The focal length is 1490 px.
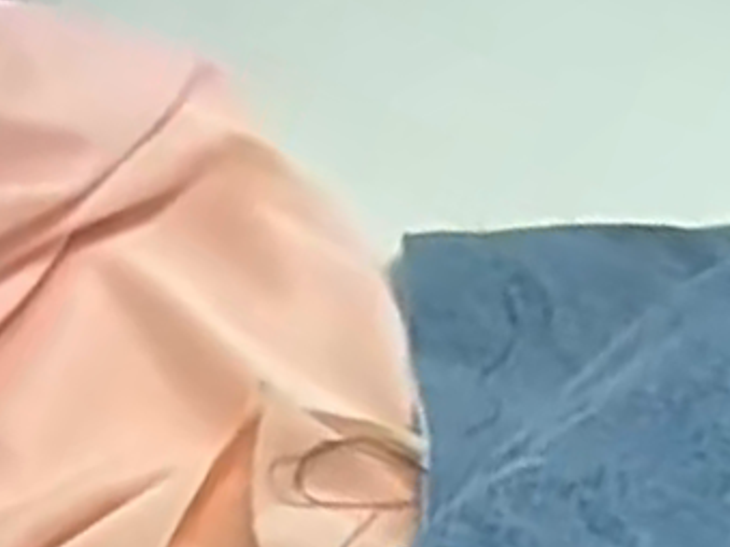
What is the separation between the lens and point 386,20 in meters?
0.798

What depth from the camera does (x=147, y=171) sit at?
1.374 ft

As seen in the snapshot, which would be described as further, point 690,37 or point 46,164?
point 690,37

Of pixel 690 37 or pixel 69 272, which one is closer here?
pixel 69 272

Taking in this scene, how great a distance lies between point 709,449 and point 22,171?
0.196 meters

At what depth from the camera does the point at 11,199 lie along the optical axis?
0.385 meters

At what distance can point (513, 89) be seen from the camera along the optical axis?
0.817 metres

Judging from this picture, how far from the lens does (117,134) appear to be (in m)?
0.417

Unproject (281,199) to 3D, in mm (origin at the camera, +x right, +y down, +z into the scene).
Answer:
(-25, -22, 436)

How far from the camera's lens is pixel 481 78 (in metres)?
0.815

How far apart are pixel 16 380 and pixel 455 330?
0.126 m

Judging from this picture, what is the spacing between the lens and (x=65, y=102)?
40.9cm

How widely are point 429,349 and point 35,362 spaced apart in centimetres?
11.2

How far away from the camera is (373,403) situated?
0.390m

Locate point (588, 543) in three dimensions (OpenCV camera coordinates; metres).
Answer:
(0.038, 0.047, 0.263)

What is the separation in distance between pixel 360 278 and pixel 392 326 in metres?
0.020

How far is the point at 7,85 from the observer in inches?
15.57

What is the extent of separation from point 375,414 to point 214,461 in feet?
0.156

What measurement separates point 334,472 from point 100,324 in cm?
7.8

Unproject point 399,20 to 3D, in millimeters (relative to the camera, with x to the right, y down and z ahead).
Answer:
(17, -134, 800)
